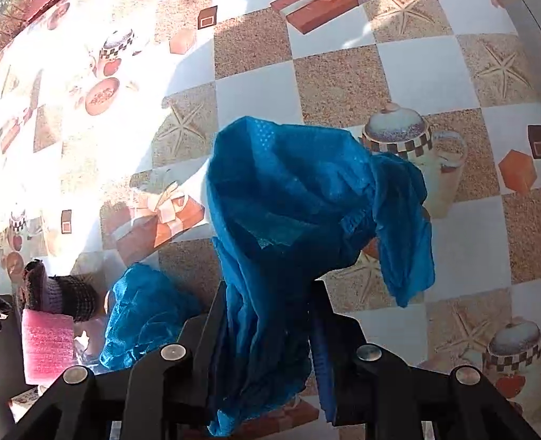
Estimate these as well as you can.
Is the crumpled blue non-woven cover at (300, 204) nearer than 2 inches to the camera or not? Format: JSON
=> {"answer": false}
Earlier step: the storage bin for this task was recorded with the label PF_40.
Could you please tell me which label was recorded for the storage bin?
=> PF_40
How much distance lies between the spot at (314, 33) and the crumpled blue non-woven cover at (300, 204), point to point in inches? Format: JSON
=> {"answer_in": 7.9}
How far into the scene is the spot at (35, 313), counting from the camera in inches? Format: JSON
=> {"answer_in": 8.2}
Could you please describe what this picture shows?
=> A dark gripper reaches over a crumpled blue piece of fabric-like material on a checkered, patterned surface, with a smaller blue piece and a pink object to the left.
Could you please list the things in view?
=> A large crumpled blue piece of material, a smaller blue piece, a pink object, dark gripper fingers and a patterned surface.
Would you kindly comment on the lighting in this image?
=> Bright light washes out part of the upper left, while the rest is clearly lit.
